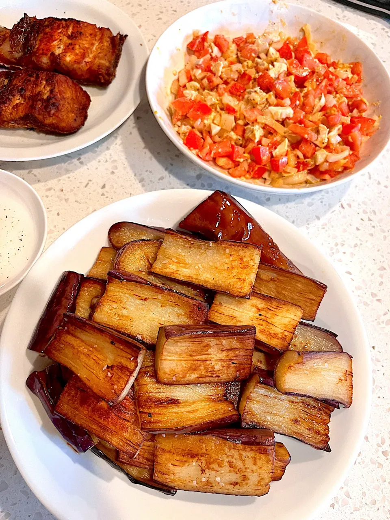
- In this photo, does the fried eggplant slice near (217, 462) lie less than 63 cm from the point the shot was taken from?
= yes
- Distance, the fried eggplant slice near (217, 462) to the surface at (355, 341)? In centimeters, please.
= 14.9
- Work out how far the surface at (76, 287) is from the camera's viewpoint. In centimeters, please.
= 38.7
